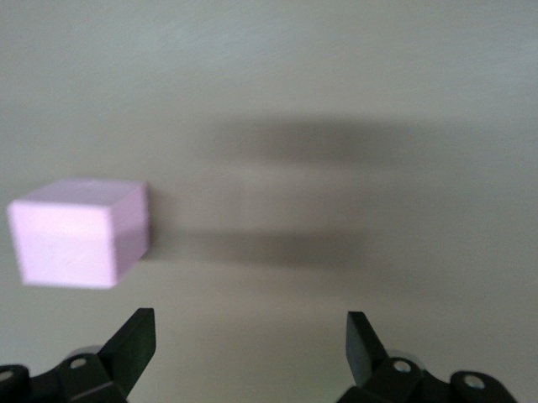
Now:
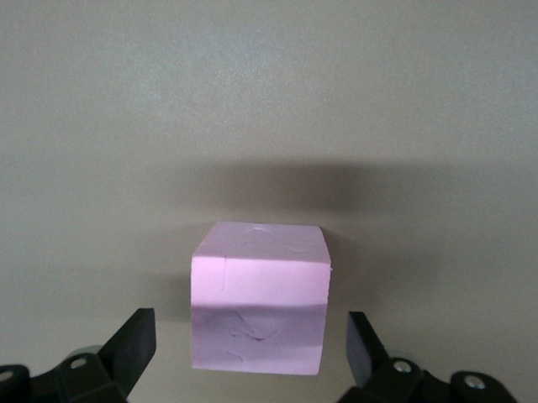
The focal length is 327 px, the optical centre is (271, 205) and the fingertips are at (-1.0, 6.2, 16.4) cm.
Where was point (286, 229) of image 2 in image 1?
[114, 182]
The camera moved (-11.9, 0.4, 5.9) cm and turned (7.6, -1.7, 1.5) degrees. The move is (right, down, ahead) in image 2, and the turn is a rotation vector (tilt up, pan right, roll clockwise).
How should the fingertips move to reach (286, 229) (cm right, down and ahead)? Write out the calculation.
Same point in image 1: (114, 182)
Lens distortion: small
Corrected for the turn = (114, 182) rotated by (-7.6, 1.7, -1.5) degrees = (126, 229)
Parallax in x = 126 - 286 = -160 px
Pixels from centre = 126 - 271 = -145 px
Depth = (focal length · move right - pixels from centre · move ahead) / parallax = (327 · (-11.9) - (-145) · 5.9) / (-160) = (-3891.3 - (-855.5)) / (-160) = -3035.8 / (-160) = 19.0 cm
Right of the camera = (x - centre x) · depth / focal length = (286 - 271) · 19.0 / 327 = 0.9 cm
Down from the camera = (y - centre y) · depth / focal length = (229 - 205) · 19.0 / 327 = 1.4 cm
From the fingertips = (right, down, depth) - fingertips = (0.9, 1.4, 19.0) - (-1.0, 6.2, 16.4) = (1.9, -4.8, 2.6) cm
Would closing now pinch that exact spot? no
